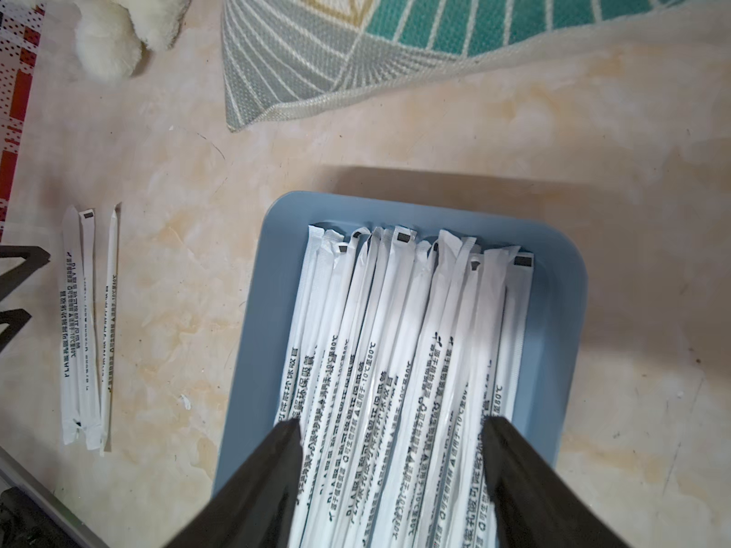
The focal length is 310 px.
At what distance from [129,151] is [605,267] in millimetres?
447

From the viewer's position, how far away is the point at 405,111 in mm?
213

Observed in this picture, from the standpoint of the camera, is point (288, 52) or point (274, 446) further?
point (288, 52)

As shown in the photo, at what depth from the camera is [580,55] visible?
0.17m

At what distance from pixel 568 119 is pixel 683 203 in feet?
0.23

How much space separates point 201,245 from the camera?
0.958 ft

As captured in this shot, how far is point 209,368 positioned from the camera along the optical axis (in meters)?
0.28

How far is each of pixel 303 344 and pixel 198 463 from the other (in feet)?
0.49

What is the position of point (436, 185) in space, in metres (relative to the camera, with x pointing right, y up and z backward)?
(0.048, 0.055, -0.200)

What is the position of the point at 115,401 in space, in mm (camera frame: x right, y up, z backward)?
(-249, -120, -329)

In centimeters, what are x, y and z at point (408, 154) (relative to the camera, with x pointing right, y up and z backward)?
(3.1, 7.8, -21.0)

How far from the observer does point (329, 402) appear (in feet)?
0.69

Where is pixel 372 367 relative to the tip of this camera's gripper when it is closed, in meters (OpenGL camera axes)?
(-0.002, -0.007, -0.107)

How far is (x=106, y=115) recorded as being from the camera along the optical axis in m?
0.38

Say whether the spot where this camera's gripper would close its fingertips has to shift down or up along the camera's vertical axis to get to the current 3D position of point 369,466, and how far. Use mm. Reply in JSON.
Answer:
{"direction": "down", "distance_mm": 63}

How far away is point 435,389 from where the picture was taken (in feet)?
0.59

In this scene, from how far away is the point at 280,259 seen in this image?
226 mm

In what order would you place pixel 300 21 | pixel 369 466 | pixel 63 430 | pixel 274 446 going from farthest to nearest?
pixel 63 430 → pixel 369 466 → pixel 300 21 → pixel 274 446

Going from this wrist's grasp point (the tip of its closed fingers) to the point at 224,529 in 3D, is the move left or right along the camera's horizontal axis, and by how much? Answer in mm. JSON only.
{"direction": "left", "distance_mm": 35}

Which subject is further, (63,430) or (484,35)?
(63,430)

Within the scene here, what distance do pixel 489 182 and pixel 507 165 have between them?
0.54 inches

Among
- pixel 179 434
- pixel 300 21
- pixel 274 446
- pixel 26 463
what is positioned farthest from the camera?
pixel 26 463

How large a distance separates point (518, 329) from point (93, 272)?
1.419ft

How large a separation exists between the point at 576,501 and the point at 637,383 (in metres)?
0.13

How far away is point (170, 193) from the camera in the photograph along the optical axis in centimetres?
31.6

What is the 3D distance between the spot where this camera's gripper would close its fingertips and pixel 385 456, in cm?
11.1

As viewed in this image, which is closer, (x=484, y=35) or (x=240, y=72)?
(x=484, y=35)
